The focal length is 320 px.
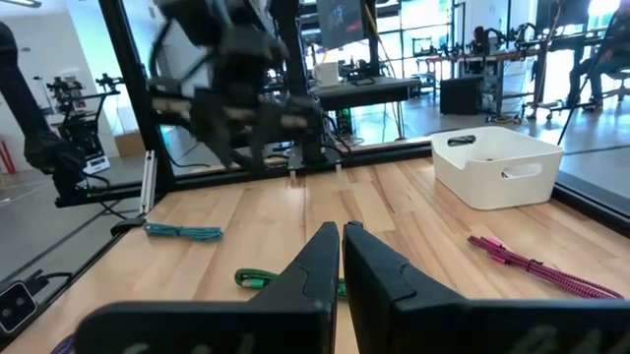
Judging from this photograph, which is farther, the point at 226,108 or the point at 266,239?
the point at 266,239

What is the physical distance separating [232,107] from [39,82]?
4625 mm

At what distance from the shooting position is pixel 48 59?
3651 millimetres

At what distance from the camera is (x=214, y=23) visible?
0.351 m

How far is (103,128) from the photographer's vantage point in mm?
4003

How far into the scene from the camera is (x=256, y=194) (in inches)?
26.52

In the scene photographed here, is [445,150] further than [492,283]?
Yes

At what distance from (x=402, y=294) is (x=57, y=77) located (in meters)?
4.844

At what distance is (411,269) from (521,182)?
0.482 m

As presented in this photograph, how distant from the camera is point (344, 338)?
0.973 ft

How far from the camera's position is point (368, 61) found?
137.8cm

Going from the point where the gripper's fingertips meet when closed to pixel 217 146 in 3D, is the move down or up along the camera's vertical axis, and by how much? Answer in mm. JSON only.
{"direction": "up", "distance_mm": 52}

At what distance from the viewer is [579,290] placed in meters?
0.305

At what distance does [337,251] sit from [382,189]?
21.33 inches

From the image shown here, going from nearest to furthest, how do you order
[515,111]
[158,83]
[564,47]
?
[158,83], [564,47], [515,111]

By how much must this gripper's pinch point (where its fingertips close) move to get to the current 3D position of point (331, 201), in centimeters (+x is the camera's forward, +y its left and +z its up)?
(48.2, -2.4, -2.3)

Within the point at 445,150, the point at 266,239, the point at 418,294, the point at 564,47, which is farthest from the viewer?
the point at 564,47

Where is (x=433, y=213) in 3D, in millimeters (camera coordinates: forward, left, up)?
(493, -188, -55)

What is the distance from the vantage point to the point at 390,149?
2.573 ft

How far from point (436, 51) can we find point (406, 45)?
0.458 meters

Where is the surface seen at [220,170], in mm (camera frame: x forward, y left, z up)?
(792, 230, 19)

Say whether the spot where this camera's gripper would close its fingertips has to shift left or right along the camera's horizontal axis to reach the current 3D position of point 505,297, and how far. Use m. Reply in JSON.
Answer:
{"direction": "right", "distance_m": 0.184}

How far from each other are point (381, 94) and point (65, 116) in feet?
13.443

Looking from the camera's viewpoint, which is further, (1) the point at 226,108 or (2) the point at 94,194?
(2) the point at 94,194

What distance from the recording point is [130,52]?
660 millimetres

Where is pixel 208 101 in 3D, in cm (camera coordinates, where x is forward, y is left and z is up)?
(32.3, 10.6, 7.8)

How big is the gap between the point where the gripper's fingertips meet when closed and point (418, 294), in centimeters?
5.0
